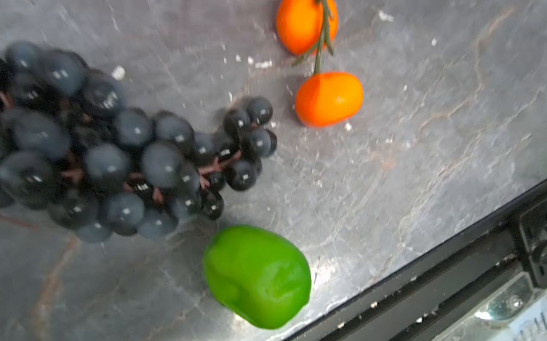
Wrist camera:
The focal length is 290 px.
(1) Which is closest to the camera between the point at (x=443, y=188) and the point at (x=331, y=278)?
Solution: point at (x=331, y=278)
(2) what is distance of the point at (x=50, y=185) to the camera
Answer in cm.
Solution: 10.5
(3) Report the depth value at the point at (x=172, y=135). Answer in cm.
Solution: 13.1
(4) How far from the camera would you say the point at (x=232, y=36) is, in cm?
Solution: 21.6
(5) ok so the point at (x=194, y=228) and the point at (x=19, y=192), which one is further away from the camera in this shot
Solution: point at (x=194, y=228)
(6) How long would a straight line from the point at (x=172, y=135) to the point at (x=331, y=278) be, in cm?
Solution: 14.8
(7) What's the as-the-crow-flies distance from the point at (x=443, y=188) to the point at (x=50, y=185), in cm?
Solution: 28.2
